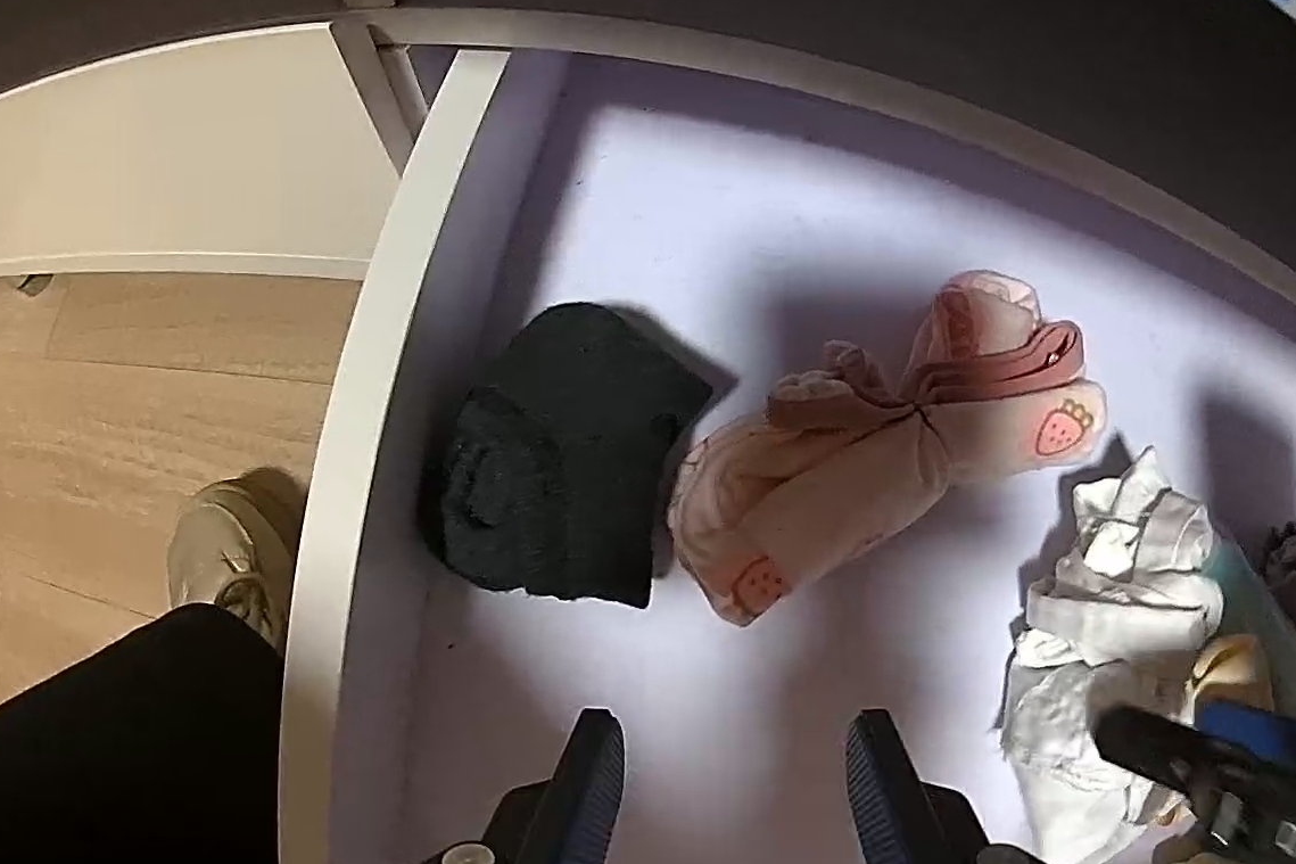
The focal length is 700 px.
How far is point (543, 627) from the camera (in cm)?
23.5
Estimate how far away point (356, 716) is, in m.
0.172
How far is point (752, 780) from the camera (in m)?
0.242
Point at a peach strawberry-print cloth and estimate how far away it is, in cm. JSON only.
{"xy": [795, 490], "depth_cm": 20.2}
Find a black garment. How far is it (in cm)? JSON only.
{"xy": [543, 490], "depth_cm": 20.9}
